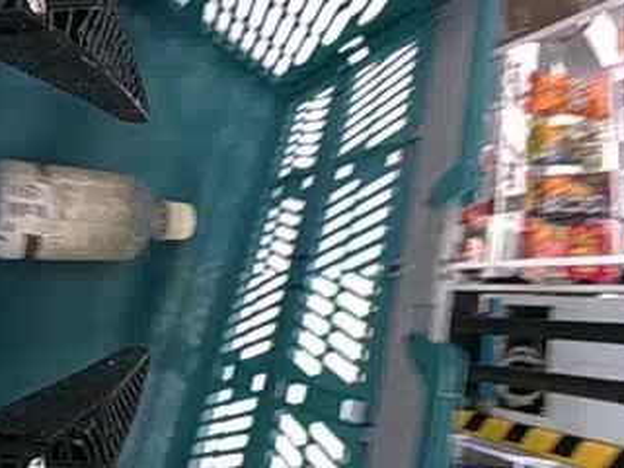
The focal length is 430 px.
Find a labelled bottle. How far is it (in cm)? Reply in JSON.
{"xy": [69, 213], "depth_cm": 28.4}
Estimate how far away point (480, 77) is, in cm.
26.9
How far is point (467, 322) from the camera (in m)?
1.313
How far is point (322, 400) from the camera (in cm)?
26.7
